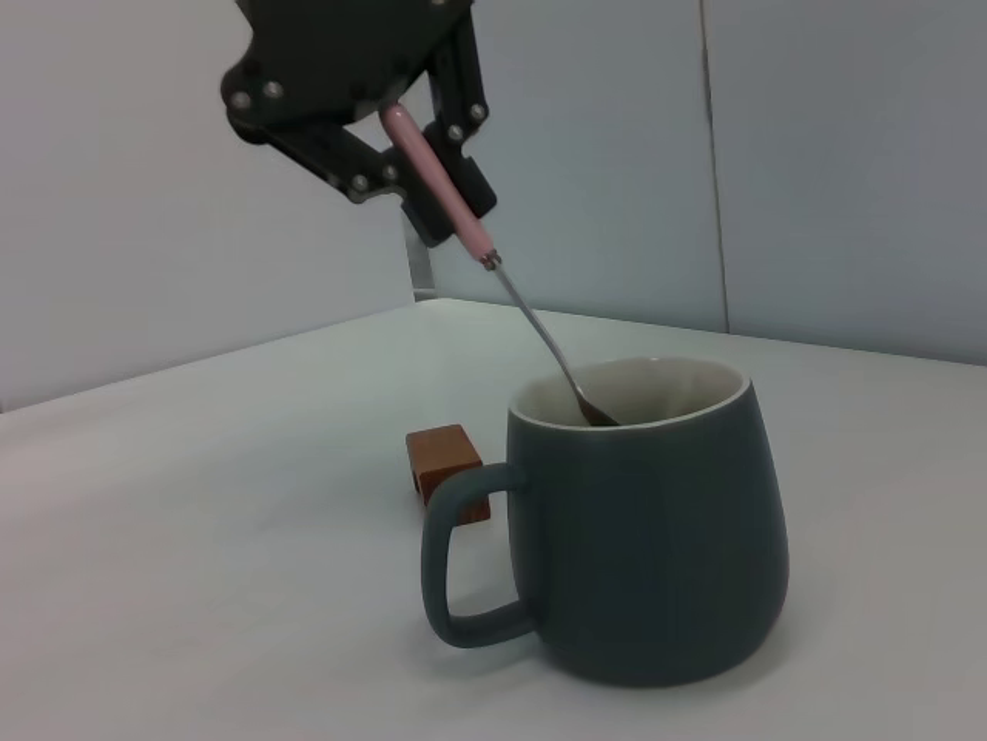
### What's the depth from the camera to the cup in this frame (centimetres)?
27.5

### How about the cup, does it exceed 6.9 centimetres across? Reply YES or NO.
YES

